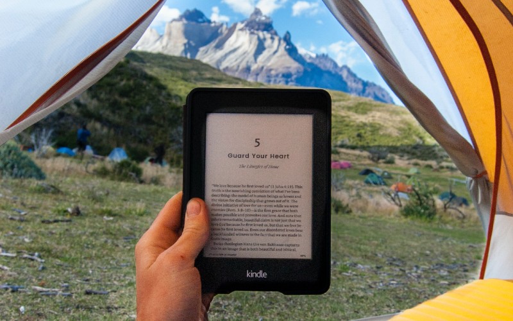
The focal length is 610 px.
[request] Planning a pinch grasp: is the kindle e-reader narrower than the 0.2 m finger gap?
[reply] yep
